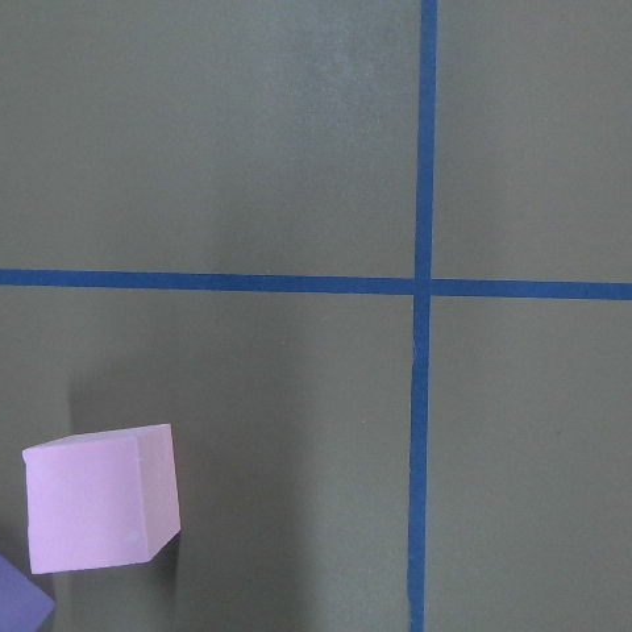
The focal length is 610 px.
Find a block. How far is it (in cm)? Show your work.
Location: (100, 487)
Opposite edges: (28, 507), (176, 491)
Span in the image = sqrt((176 - 28)^2 + (507 - 491)^2) = 149 px
Real span ≈ 8.0 cm
Depth = focal length * real span / span in the image = 610 * 8.0 / 149 = 32.8 cm
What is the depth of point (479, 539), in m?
0.357
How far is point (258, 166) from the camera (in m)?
0.374
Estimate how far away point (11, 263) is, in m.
0.377
